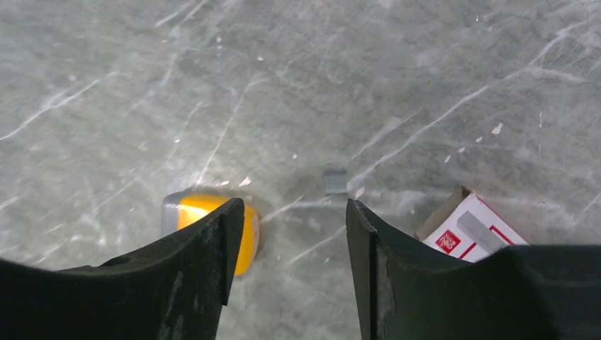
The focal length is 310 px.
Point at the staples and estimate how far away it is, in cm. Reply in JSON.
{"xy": [334, 180], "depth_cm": 17.9}
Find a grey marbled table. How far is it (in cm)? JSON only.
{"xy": [397, 64], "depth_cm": 16.9}
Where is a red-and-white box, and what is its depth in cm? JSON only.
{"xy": [470, 229], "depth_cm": 15.9}
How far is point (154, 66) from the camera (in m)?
0.18
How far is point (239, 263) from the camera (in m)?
0.17
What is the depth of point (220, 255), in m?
0.11
